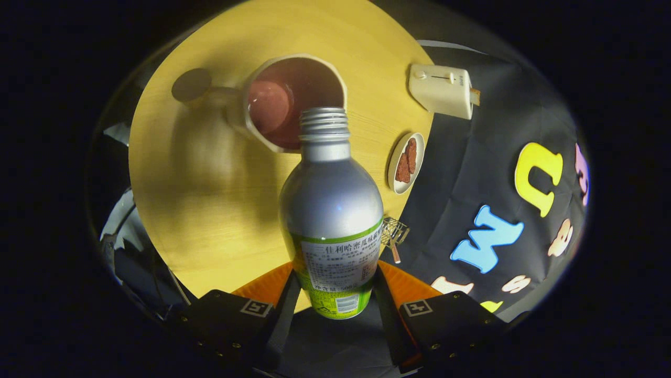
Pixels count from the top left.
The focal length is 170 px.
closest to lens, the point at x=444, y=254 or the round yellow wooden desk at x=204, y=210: the round yellow wooden desk at x=204, y=210
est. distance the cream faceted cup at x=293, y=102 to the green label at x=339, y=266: 20.3 centimetres
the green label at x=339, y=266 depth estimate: 8.8 centimetres
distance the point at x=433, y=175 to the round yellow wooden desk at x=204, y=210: 82.1 centimetres
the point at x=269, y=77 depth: 13.6 centimetres
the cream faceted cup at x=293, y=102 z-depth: 17.5 centimetres
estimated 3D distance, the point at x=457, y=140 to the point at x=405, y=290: 80.2 centimetres
